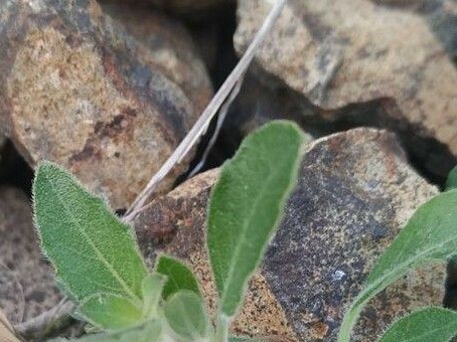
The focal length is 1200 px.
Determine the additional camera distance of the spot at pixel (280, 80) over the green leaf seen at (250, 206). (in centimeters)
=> 8.9 centimetres farther.
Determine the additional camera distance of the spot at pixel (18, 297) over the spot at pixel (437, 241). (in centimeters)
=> 5.9 centimetres farther.
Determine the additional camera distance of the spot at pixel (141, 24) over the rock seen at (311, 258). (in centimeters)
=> 5.1 centimetres farther.
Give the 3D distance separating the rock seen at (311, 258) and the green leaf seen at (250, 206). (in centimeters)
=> I'd say 5.9 centimetres.
